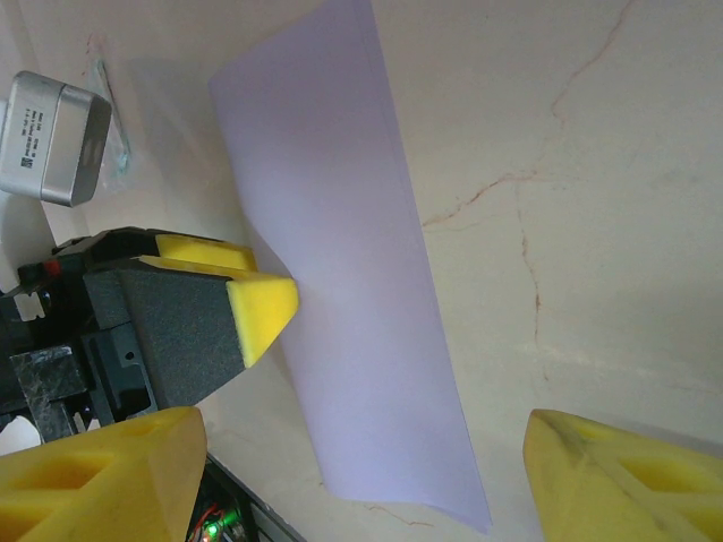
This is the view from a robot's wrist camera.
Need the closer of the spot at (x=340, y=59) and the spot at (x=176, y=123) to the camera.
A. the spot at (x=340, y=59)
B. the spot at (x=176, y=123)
A
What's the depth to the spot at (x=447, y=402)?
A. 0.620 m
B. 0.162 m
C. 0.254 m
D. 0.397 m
B
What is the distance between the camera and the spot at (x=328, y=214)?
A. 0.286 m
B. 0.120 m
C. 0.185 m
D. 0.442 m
C
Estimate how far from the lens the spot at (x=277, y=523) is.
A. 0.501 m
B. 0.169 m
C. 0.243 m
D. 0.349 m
D
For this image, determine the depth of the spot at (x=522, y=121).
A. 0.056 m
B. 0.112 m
B
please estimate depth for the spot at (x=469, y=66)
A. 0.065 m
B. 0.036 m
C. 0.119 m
C
